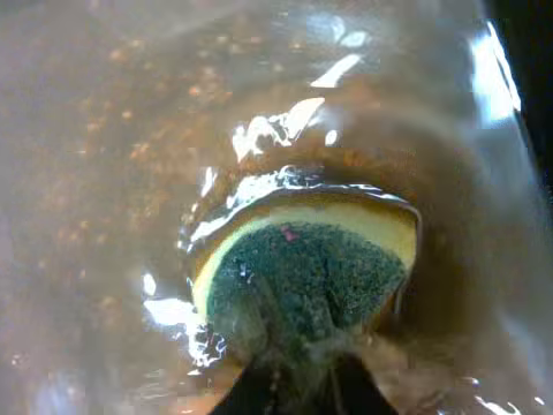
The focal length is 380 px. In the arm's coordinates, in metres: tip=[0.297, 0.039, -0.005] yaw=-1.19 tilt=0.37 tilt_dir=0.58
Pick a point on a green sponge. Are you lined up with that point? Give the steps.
Green sponge: pixel (307, 271)
Spot straight below the gripper: (303, 336)
Gap right in the image ~ 0.001 m
Gap up in the image ~ 0.019 m
Image right, in the arm's axes = (cos(yaw), sin(yaw)) = (cos(-1.19), sin(-1.19)) = (0.372, -0.928)
Image up, in the arm's axes = (-sin(yaw), cos(yaw)) = (0.928, 0.372)
Move = gap right * image right + gap up * image up = 0.001 * (0.372, -0.928) + 0.019 * (0.928, 0.372) = (0.018, 0.006) m
Target = tip + move = (0.297, 0.039) + (0.018, 0.006) = (0.315, 0.045) m
Length of the move = sqrt(0.018**2 + 0.006**2) = 0.019 m
Lined up (within 0.02 m)? 0.019 < 0.02, so yes
